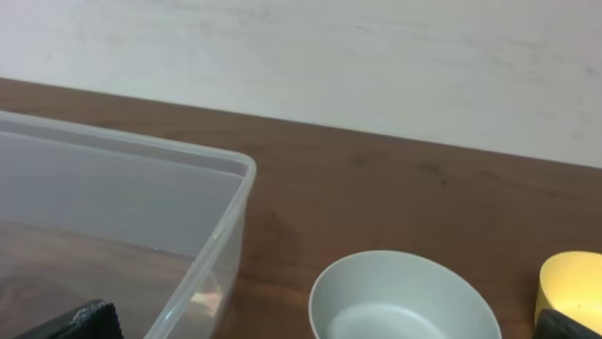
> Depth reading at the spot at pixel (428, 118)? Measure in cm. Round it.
59 cm.
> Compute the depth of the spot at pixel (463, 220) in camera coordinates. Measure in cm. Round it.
44 cm.
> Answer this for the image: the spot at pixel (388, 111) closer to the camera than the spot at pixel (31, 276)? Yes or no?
No.
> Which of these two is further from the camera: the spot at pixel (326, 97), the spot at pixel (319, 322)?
The spot at pixel (326, 97).
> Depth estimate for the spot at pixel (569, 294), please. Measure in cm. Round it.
34 cm.
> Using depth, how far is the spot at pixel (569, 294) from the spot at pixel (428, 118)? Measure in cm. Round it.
31 cm.
